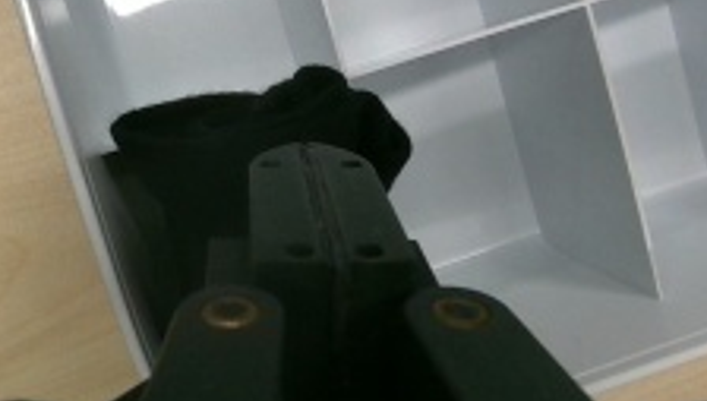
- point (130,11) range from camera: 7.6 inches.
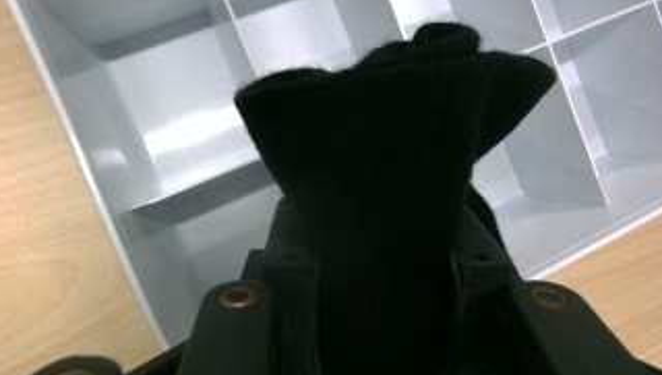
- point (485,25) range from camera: 8.9 inches.
